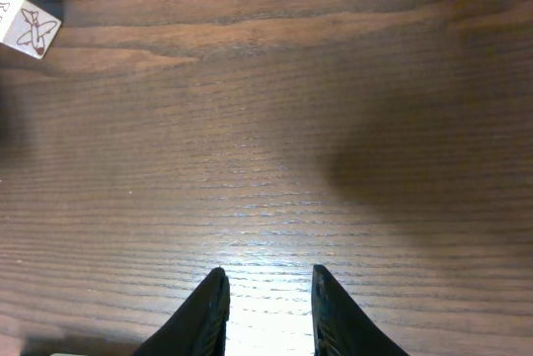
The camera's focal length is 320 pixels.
sideways move needed to align with the airplane drawing seen at column 33, row 36? I need it in centimeters. Leave out the unit. Positive means right.
Answer: -15.0
camera view, up or down, to get the fingers pointed at the airplane drawing seen at column 33, row 36
Answer: up
